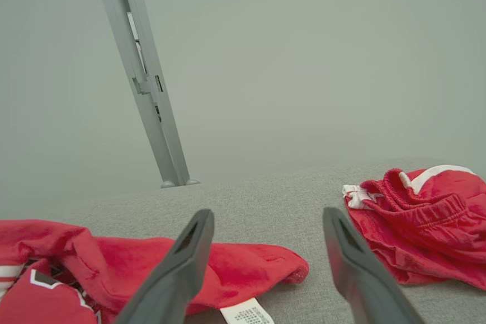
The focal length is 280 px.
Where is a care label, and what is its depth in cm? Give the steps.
Pixel: (247, 317)
Edges: (227, 323), (265, 311)
Size in the image = sqrt((265 - 227)**2 + (323 - 311)**2) = 40 px
Actual size ~ 2.6 cm
Distance = focal length * actual size / size in the image = 280 * 2.6 / 40 = 18.2 cm
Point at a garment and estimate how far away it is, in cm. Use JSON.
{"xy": [443, 229], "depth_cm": 20.9}
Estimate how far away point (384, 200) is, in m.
0.280
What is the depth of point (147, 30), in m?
0.571
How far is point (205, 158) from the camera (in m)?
0.718
